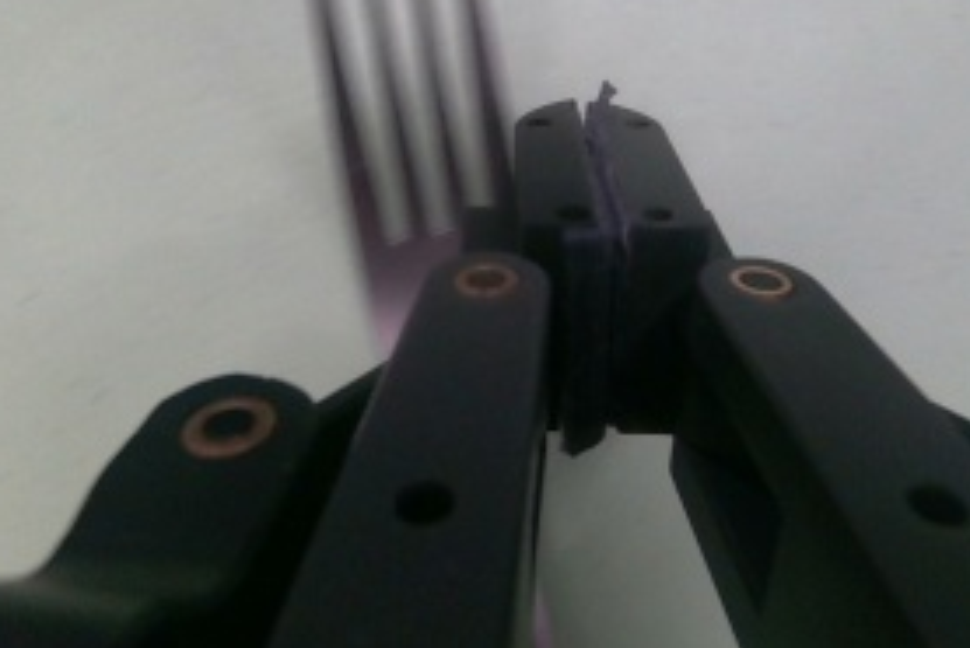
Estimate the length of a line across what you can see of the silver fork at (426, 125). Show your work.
Real span ≈ 2.3 cm
Edge pixels: (338, 141), (500, 112)
Apparent span = √((500 - 338)² + (141 - 112)²) = 165 px
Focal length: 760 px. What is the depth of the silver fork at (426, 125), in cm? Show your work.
Distance = focal length × real span / apparent span = 760 × 2.3 / 165 = 10.6 cm
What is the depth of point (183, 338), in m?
0.100
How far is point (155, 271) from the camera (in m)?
0.100
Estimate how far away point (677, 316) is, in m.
0.084
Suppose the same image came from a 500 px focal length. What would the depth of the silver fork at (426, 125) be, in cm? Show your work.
Distance = focal length × real span / apparent span = 500 × 2.3 / 165 = 7.0 cm
